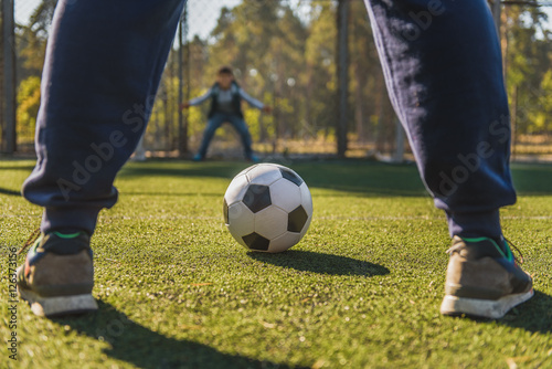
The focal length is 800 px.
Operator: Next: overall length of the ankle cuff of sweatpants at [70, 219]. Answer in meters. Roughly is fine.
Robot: 0.1 meters.
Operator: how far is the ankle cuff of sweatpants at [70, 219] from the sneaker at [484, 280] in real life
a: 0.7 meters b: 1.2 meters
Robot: a
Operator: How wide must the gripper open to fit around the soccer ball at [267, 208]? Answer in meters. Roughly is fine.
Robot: 0.2 meters.
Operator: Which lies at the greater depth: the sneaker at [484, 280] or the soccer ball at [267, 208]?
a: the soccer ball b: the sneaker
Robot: a
